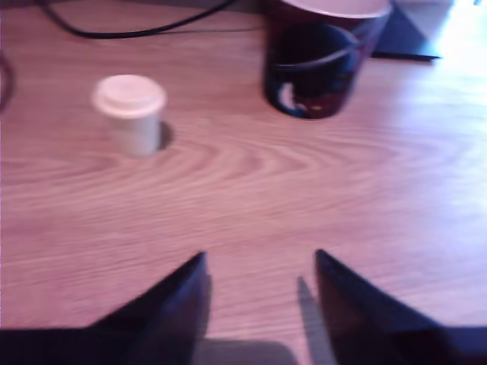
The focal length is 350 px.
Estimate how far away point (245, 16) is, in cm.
40.1
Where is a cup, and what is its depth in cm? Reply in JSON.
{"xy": [131, 100], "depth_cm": 19.0}
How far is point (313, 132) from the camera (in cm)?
25.9
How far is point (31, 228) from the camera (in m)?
0.176
